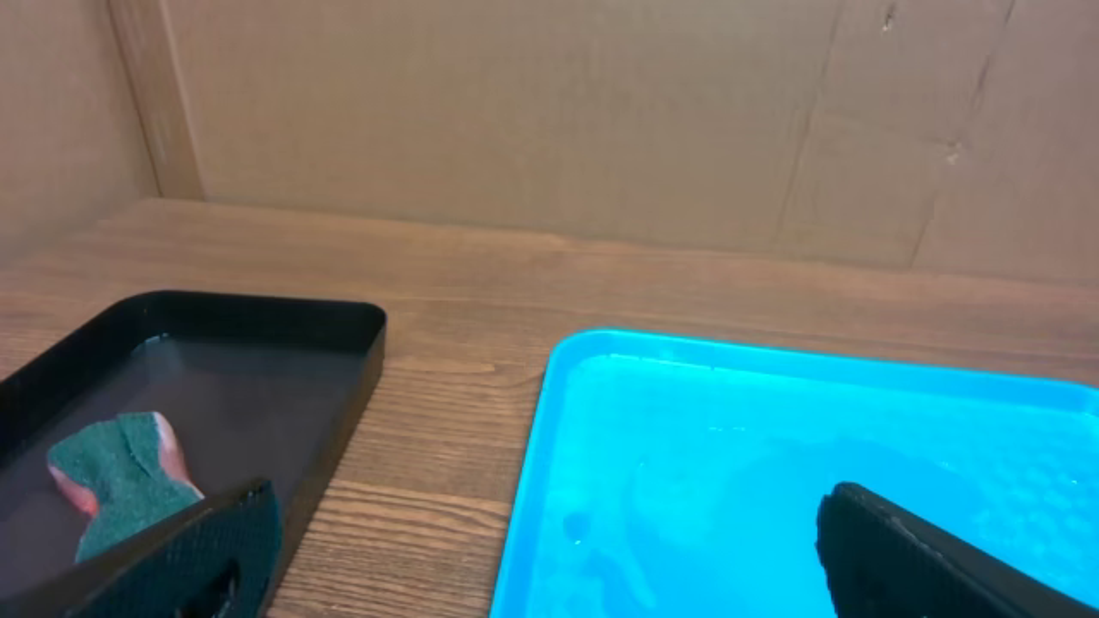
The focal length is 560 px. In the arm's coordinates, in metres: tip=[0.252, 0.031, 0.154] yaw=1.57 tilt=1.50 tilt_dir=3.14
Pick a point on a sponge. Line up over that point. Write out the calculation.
Sponge: at (115, 462)
Spot straight below the gripper: below the image
Gap right in the image: about -0.201 m
Gap up in the image: about 0.128 m
Image right, in the arm's axes = (cos(yaw), sin(yaw)) = (cos(1.57), sin(1.57)) = (0.001, 1.000)
Image up, in the arm's axes = (-sin(yaw), cos(yaw)) = (-1.000, 0.001)
Move = gap right * image right + gap up * image up = -0.201 * (0.001, 1.000) + 0.128 * (-1.000, 0.001) = (-0.128, -0.201) m
New position = tip + move = (0.252, 0.031) + (-0.128, -0.201) = (0.124, -0.170) m
Length of the move = sqrt((-0.128)^2 + (-0.201)^2) = 0.238 m
Lined up before the move (within 0.02 m)? 0.238 >= 0.02, so no
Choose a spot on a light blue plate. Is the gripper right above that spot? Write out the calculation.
Light blue plate: at (699, 436)
Spot straight below the gripper: below the image
Gap right in the image: about 0.105 m
Gap up in the image: about 0.199 m
Image right, in the arm's axes = (cos(yaw), sin(yaw)) = (cos(1.57), sin(1.57)) = (0.001, 1.000)
Image up, in the arm's axes = (-sin(yaw), cos(yaw)) = (-1.000, 0.001)
Move = gap right * image right + gap up * image up = 0.105 * (0.001, 1.000) + 0.199 * (-1.000, 0.001) = (-0.199, 0.105) m
New position = tip + move = (0.252, 0.031) + (-0.199, 0.105) = (0.053, 0.136) m
Length of the move = sqrt((-0.199)^2 + 0.105^2) = 0.225 m
Lined up (within 0.02 m)? 0.225 >= 0.02, so no
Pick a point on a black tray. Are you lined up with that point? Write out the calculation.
Black tray: at (258, 368)
Spot straight below the gripper: below the image
Gap right in the image: about -0.190 m
Gap up in the image: about 0.244 m
Image right, in the arm's axes = (cos(yaw), sin(yaw)) = (cos(1.57), sin(1.57)) = (0.001, 1.000)
Image up, in the arm's axes = (-sin(yaw), cos(yaw)) = (-1.000, 0.001)
Move = gap right * image right + gap up * image up = -0.190 * (0.001, 1.000) + 0.244 * (-1.000, 0.001) = (-0.244, -0.190) m
New position = tip + move = (0.252, 0.031) + (-0.244, -0.190) = (0.008, -0.159) m
Length of the move = sqrt((-0.244)^2 + (-0.190)^2) = 0.309 m
Lined up (within 0.02 m)? 0.309 >= 0.02, so no
